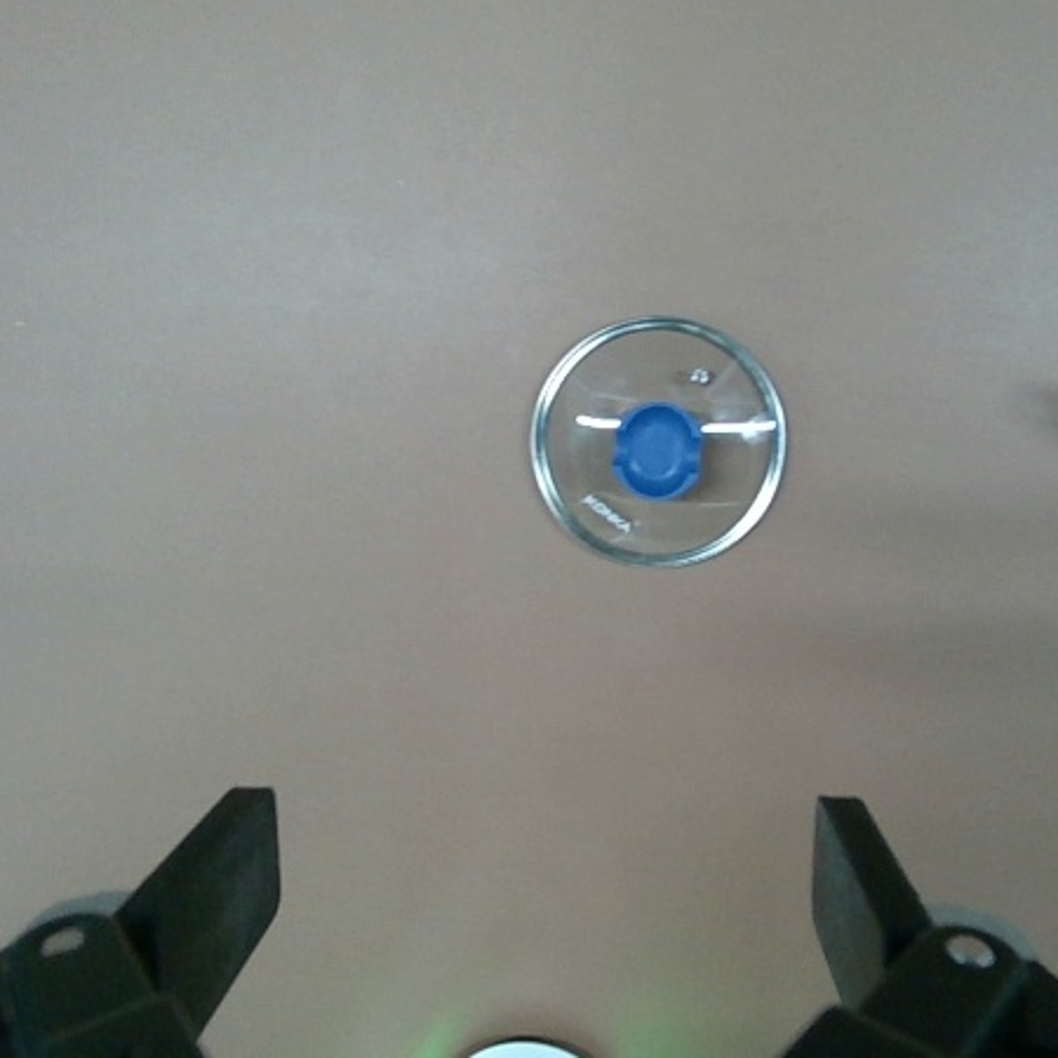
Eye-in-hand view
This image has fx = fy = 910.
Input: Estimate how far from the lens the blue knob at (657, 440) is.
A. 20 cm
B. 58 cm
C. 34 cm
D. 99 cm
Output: B.
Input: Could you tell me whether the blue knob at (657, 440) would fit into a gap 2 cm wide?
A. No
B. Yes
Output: A.
